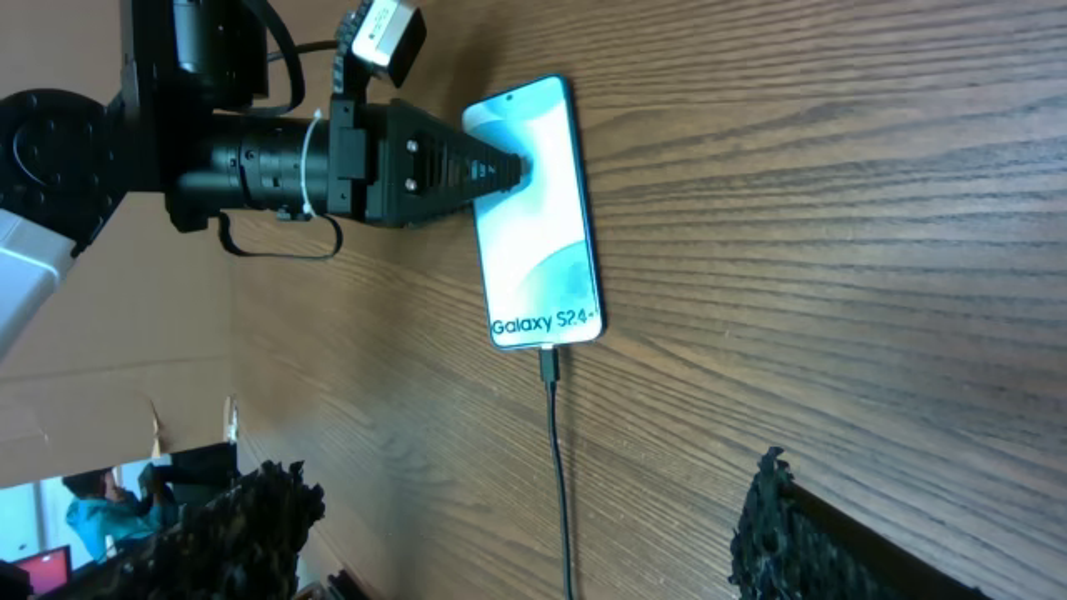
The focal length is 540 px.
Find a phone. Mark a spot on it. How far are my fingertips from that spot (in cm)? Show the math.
Where the fingertips would meet: pixel (527, 496), depth ~ 9.5 cm
Phone: pixel (530, 217), depth ~ 33.3 cm
Forward = object depth - fingertip depth = 33.3 - 9.5 = 23.8 cm
Right of the fingertips ~ 0.2 cm
Down from the fingertips ~ -8.4 cm
Total distance = sqrt(forward**2 + right**2 + down**2) = sqrt(23.8**2 + 0.2**2 + (-8.4)**2) = 25.2 cm
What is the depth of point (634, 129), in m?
0.291
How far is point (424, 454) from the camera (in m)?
0.466
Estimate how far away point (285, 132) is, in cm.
29.8
